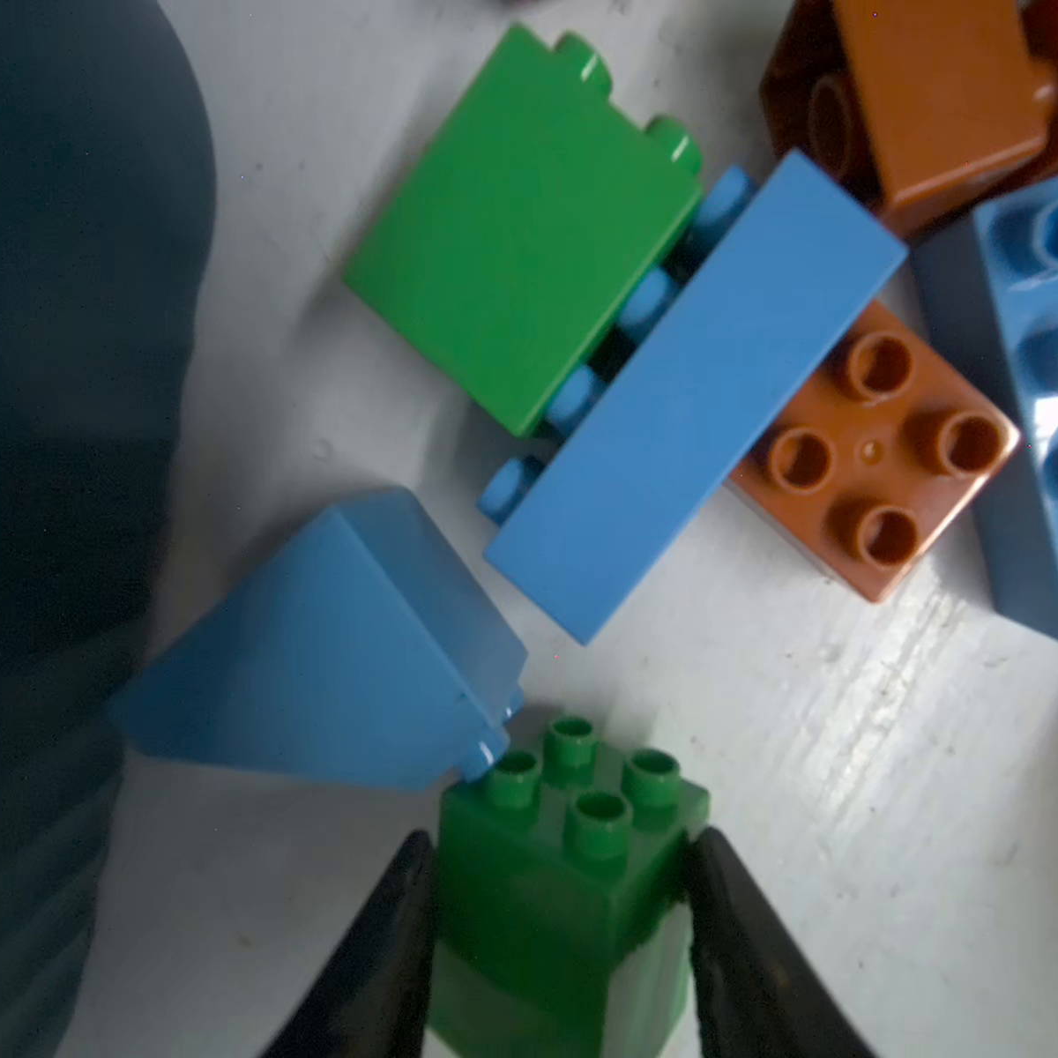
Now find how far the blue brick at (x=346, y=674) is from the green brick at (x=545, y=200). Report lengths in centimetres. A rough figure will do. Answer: About 7 cm.
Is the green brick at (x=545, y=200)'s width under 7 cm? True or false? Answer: True.
